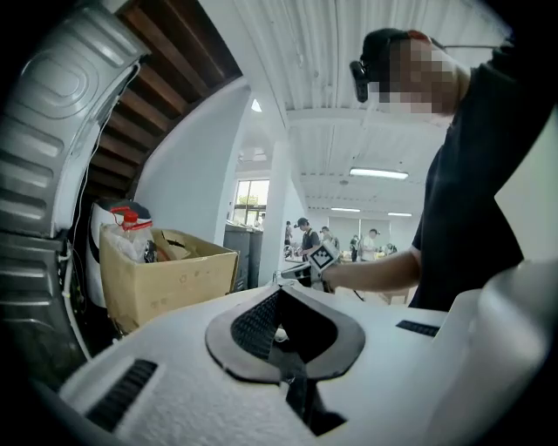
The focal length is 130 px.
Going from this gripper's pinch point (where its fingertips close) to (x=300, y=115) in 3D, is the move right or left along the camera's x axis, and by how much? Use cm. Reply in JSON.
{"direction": "right", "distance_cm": 26.9}

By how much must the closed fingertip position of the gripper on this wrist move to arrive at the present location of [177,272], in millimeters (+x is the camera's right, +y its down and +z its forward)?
(-338, 114, 239)

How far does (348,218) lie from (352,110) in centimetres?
381.7

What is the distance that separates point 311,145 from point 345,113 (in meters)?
0.945

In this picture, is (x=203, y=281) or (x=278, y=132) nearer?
(x=203, y=281)

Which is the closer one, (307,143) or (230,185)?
(230,185)

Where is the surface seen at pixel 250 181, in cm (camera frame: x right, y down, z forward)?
(-110.1, -153.7, 492.7)

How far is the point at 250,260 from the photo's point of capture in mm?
1616

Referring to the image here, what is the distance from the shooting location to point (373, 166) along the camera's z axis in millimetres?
2245

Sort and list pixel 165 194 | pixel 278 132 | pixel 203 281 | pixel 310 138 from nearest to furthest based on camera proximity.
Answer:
pixel 203 281 → pixel 165 194 → pixel 278 132 → pixel 310 138

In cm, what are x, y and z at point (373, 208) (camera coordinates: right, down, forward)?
(314.5, -41.2, 380.8)

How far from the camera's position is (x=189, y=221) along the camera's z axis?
2.925ft

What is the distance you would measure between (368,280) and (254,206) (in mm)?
4660

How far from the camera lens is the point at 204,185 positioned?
2.961 ft

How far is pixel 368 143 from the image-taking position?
1.803 m

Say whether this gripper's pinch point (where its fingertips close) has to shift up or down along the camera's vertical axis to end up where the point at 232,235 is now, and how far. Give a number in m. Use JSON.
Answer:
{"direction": "down", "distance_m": 0.081}

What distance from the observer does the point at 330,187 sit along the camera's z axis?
12.097ft

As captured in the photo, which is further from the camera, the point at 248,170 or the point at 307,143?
the point at 248,170

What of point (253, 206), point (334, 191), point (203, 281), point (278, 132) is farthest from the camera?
point (253, 206)

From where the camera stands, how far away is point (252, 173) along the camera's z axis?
495.0 cm

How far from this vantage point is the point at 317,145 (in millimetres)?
2158

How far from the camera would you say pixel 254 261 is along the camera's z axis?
5.531ft

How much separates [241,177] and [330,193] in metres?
3.439

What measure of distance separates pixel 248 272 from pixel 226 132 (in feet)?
4.735

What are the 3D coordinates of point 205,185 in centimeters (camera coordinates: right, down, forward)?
(-55.7, -26.6, 90.0)

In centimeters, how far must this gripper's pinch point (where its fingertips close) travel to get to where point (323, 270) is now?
28.4

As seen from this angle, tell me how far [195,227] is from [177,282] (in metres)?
0.606
